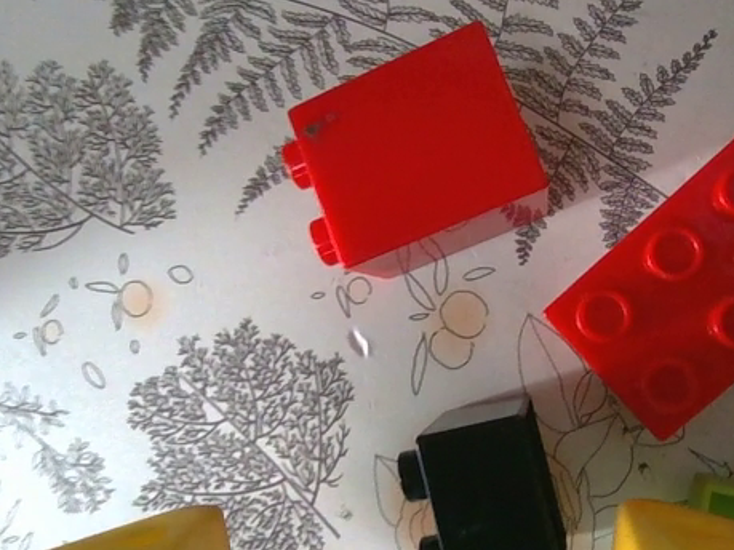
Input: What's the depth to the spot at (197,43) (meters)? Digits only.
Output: 0.158
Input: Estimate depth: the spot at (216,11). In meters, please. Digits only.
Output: 0.157
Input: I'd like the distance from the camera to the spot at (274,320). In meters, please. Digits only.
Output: 0.148
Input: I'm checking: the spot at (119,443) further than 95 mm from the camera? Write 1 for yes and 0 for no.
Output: 1
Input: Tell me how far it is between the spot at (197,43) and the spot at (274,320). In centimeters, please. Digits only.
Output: 7.1
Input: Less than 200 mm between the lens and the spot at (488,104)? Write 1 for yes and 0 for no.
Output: 1
